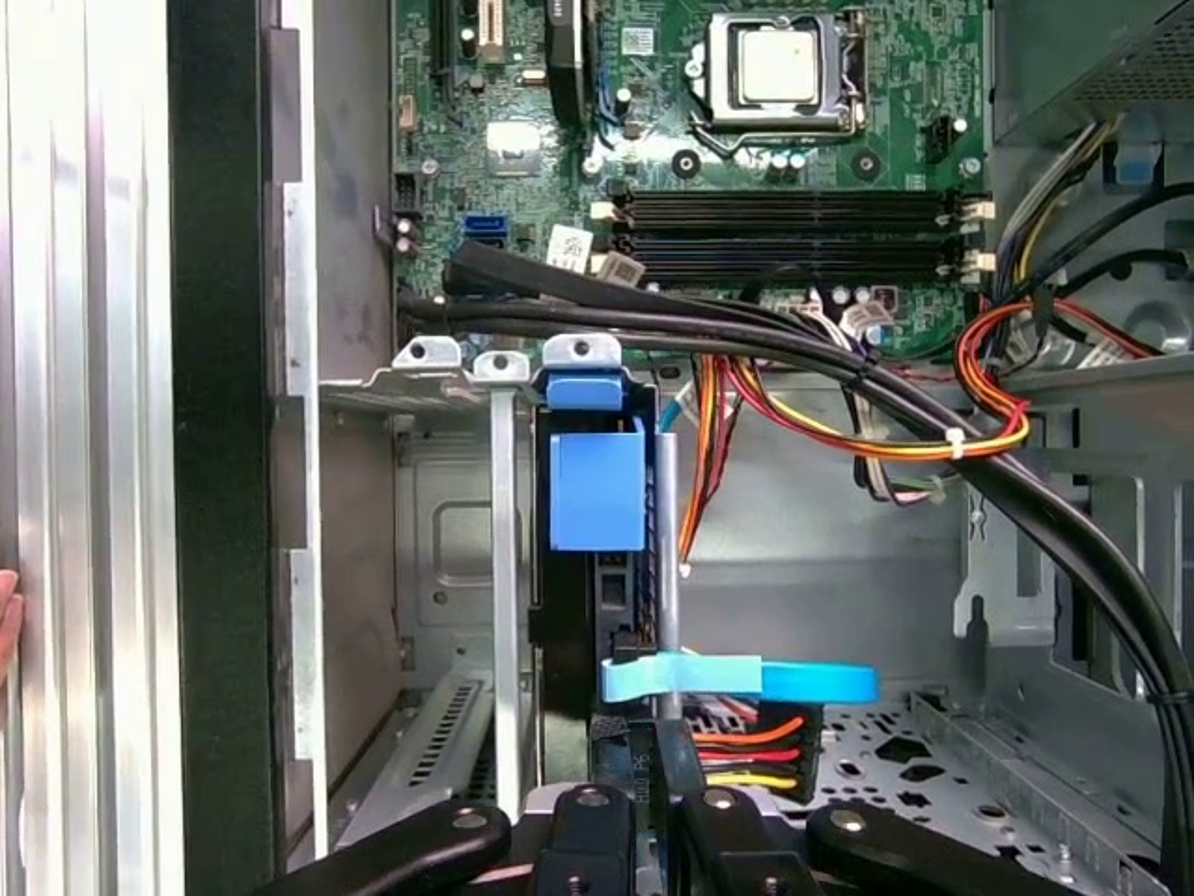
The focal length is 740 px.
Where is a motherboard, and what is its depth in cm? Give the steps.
Location: (732, 144)
Edges: (394, 178), (984, 178)
Apparent size = 984 - 394 = 590 px
True size ≈ 24.3 cm
Distance from the camera = focal length * true size / apparent size = 740 * 24.3 / 590 = 30.5 cm
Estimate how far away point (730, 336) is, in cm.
23.9
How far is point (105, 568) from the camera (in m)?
0.32
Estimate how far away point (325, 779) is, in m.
0.15
